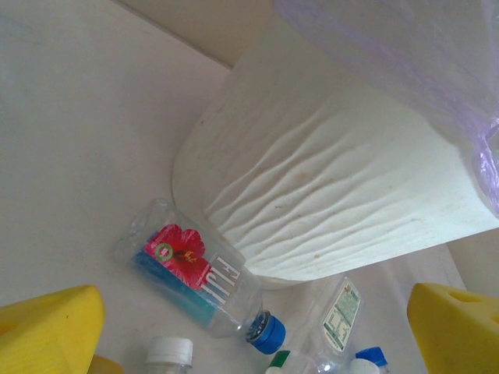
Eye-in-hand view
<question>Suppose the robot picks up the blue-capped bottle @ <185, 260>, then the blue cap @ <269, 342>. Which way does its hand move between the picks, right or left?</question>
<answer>Right.</answer>
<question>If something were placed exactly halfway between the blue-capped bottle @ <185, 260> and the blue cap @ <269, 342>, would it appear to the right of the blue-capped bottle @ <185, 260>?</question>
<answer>Yes.</answer>
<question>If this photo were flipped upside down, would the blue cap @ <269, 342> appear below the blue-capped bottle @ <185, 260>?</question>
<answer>No.</answer>
